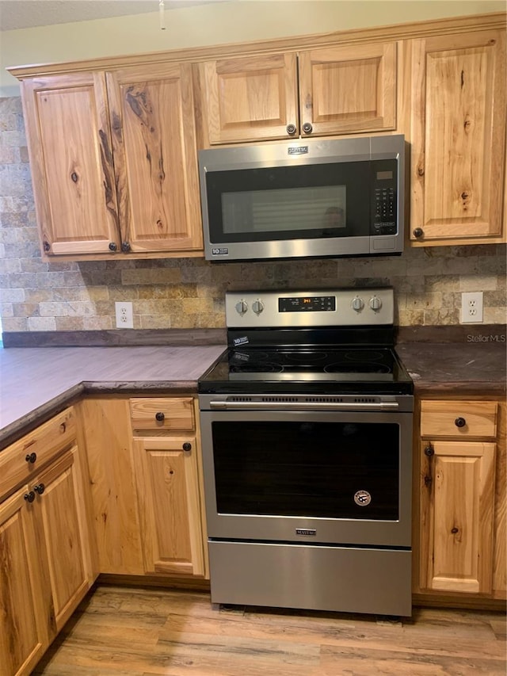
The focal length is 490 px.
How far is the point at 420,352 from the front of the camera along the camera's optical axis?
202 cm

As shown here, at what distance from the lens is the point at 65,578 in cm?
172

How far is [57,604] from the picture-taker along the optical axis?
1659mm

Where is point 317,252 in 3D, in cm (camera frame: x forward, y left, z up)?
(187, -24, 32)

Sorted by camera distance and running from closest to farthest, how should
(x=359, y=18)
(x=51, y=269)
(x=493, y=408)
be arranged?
(x=493, y=408) → (x=359, y=18) → (x=51, y=269)

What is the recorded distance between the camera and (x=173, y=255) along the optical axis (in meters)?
2.05

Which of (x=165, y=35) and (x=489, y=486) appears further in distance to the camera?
(x=165, y=35)

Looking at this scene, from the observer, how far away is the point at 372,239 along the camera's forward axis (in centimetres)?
183

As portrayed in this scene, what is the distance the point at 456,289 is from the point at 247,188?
101cm

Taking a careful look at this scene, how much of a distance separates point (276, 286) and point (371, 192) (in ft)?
2.06

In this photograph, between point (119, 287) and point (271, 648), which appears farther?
point (119, 287)

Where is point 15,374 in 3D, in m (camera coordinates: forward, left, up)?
(1.96, 0.94, -0.14)

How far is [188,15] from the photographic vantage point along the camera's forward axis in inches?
84.5

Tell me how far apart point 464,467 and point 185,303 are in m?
1.37

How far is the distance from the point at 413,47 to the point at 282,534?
1.81 metres

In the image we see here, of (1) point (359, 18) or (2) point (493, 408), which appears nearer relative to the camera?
(2) point (493, 408)

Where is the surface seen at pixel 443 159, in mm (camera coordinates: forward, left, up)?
(1815, -698, 656)

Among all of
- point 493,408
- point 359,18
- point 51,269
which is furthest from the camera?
point 51,269

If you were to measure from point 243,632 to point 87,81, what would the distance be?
219 centimetres

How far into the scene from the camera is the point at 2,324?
2479mm

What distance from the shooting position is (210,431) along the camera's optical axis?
1.77 metres

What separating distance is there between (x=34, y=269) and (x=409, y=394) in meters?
1.85

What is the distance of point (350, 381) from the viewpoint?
166 cm
